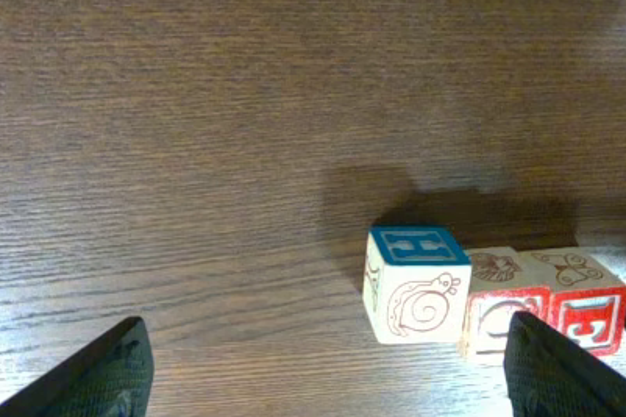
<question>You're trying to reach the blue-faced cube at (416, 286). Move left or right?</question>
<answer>Right</answer>
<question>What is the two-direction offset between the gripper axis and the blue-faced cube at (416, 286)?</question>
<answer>2.9 cm to the right, 3.8 cm down</answer>
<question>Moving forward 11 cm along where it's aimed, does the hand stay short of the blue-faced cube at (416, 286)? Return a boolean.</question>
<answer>False</answer>
